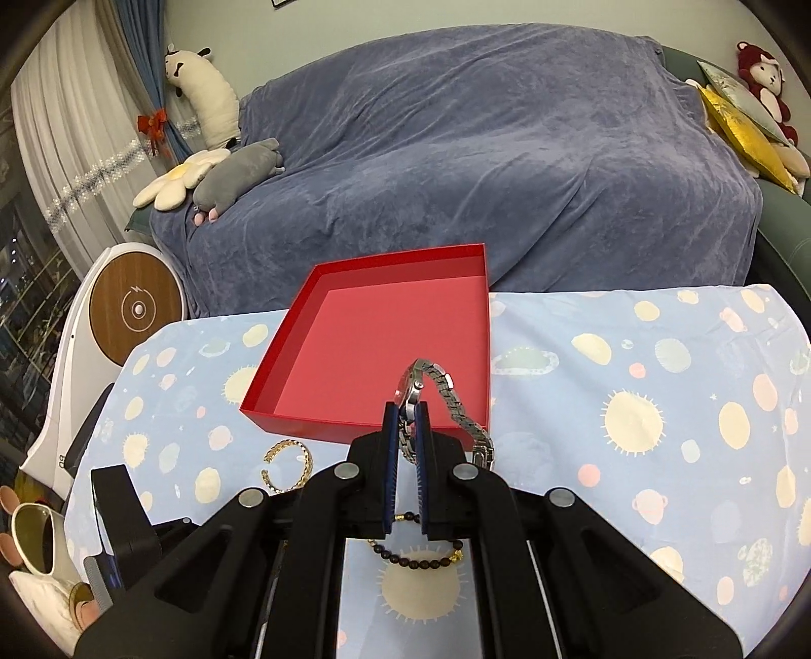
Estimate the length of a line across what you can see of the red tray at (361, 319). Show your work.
Physical size ≈ 25.5 cm
Edges: (262, 360), (489, 334)
Size in the image = sqrt((489 - 262)^2 + (360 - 334)^2) = 228 px
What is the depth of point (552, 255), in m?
0.721
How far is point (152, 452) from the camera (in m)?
0.315
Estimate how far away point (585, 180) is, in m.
0.620
